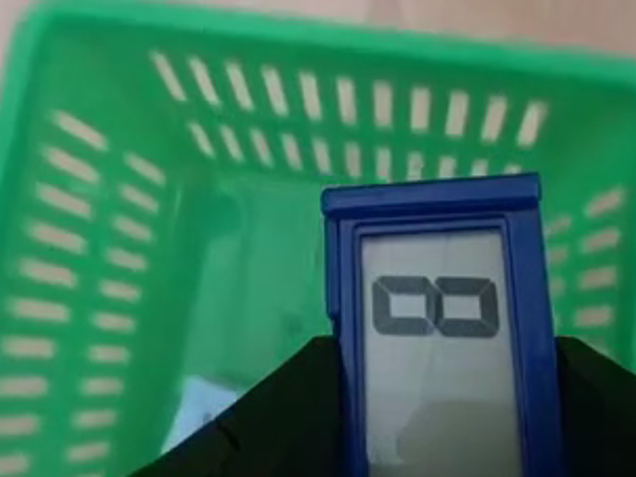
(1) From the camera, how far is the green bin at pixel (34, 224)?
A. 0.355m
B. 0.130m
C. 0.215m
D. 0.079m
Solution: B
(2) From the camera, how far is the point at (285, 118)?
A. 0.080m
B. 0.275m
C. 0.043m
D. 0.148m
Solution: D
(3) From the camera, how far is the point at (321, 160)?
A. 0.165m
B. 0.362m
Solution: A
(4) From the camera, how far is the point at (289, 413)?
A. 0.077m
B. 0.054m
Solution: A
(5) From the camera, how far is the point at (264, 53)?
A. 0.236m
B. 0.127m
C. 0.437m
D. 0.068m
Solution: B
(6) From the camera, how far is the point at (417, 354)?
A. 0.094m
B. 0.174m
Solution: A
